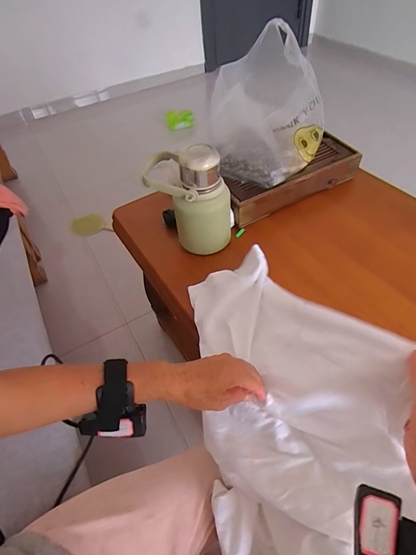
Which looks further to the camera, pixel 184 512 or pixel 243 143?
pixel 243 143

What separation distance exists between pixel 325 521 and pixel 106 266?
1.290 metres

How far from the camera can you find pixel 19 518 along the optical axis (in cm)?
44.2

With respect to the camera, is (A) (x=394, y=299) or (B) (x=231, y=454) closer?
(B) (x=231, y=454)

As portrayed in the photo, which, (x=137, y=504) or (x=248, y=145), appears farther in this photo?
(x=248, y=145)

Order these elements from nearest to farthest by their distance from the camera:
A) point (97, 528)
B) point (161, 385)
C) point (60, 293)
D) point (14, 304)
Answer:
1. point (161, 385)
2. point (97, 528)
3. point (14, 304)
4. point (60, 293)

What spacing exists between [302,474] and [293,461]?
0.057ft

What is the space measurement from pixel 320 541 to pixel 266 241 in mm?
469

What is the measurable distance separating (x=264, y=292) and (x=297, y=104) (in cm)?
40.6

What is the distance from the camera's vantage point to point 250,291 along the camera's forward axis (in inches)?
21.55

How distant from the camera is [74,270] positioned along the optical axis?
150.3 centimetres

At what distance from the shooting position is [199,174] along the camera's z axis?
53.2cm

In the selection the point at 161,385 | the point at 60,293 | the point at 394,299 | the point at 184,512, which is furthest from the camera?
the point at 60,293

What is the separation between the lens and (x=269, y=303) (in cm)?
51.9

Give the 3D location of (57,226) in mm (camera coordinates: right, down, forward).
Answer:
(-595, -206, 1350)

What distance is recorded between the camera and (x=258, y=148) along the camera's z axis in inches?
27.15

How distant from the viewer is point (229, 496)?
456 mm

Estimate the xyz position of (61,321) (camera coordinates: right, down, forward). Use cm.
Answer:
(-70.4, 21.0, 164.9)

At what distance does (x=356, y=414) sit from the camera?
1.288ft

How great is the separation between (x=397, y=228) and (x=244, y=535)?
56.1 cm

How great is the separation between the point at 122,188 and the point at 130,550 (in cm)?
132.5

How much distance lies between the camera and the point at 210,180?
54.4cm

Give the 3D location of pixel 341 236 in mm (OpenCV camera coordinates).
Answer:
(258, -79, 640)
